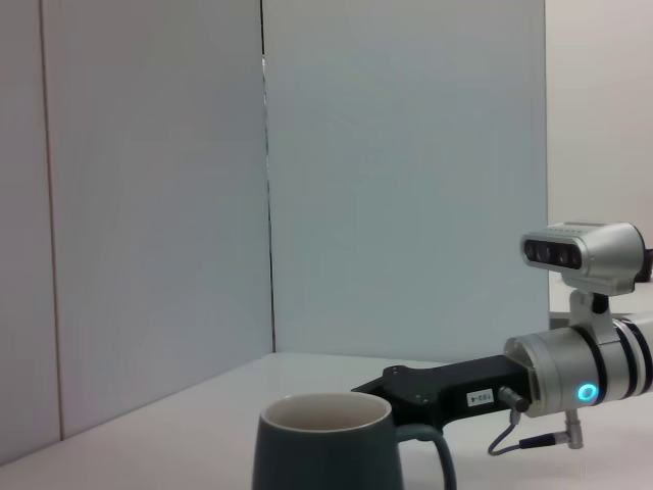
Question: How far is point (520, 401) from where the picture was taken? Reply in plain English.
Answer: Approximately 42.3 cm.

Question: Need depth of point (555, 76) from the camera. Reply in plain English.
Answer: Around 236.9 cm.

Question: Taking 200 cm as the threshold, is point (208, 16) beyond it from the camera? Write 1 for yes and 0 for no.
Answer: 0

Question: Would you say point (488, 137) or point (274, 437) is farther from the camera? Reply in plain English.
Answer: Farther: point (488, 137)

